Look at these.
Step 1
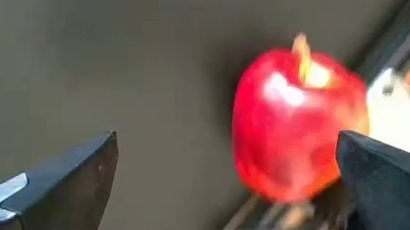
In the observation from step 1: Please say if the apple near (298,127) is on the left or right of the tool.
Going by the photo, right.
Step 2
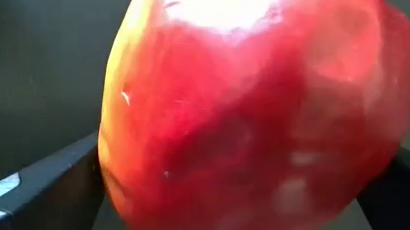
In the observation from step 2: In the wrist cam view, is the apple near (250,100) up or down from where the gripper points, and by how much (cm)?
3.3 centimetres up in the tool frame.
